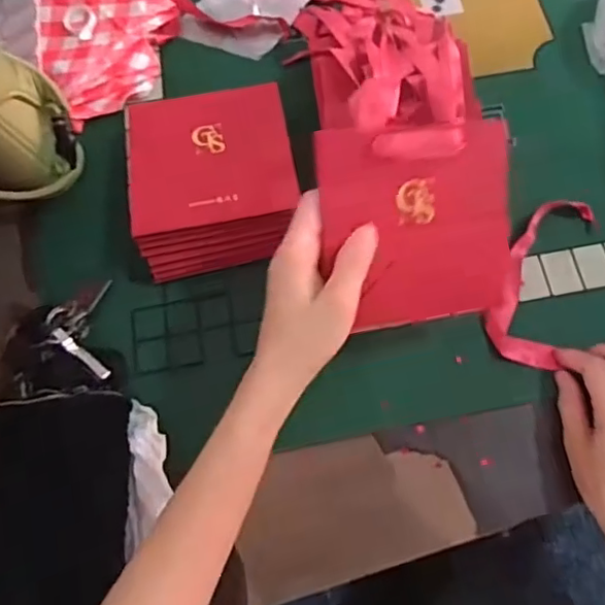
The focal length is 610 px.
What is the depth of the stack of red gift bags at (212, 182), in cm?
55.1
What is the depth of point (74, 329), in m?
0.488
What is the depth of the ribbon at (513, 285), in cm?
53.3
